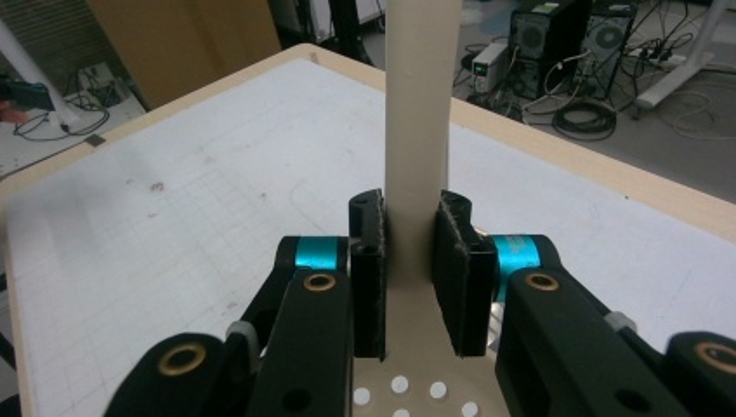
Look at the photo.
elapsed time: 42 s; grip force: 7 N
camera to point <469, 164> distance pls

Approx. 42.1 centimetres

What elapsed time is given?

The elapsed time given is 42 s.

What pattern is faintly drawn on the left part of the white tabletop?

A faint grid of thin lines is drawn there.

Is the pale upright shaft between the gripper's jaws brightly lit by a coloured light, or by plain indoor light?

Plain indoor light

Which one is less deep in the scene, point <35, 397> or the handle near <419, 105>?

The handle near <419, 105>

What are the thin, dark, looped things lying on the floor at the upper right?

Cables

